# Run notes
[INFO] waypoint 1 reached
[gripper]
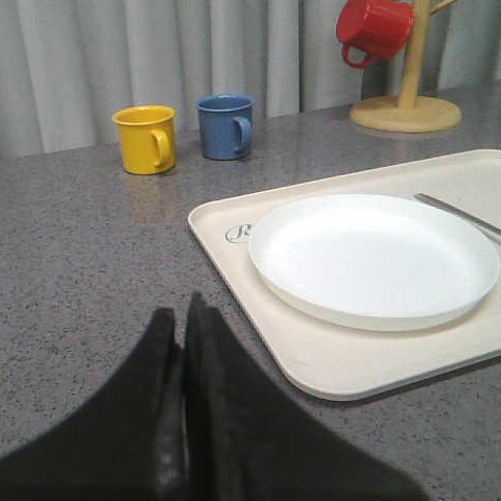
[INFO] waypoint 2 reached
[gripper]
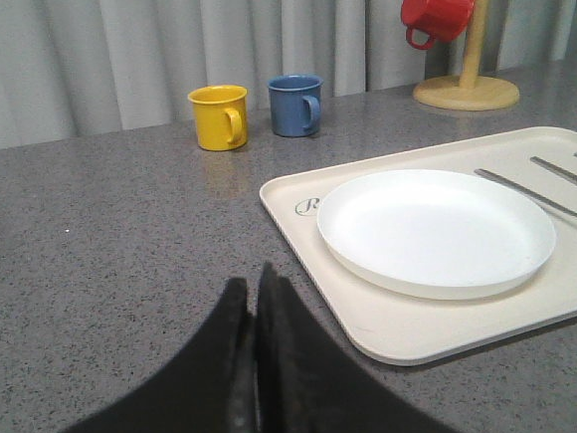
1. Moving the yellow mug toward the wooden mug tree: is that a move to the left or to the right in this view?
Right
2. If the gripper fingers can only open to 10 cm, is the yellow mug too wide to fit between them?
No
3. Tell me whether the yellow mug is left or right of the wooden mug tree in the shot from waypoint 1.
Left
